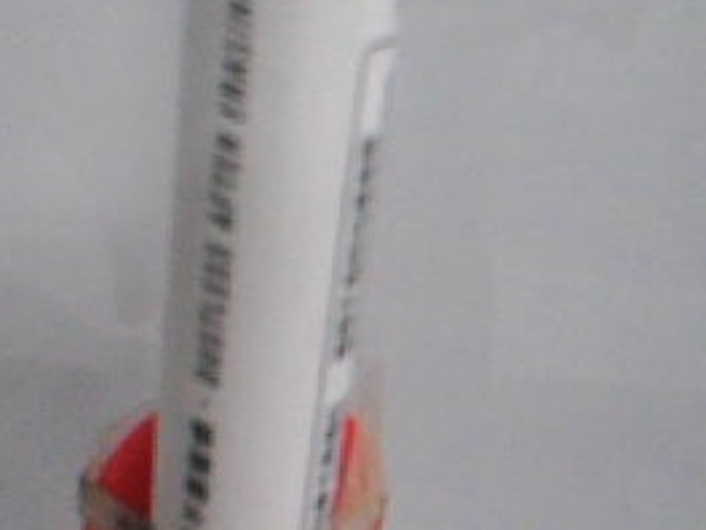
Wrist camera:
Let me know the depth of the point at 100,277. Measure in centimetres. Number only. 14.1
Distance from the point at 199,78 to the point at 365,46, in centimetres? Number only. 1.1
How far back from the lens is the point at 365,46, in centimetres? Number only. 8.6
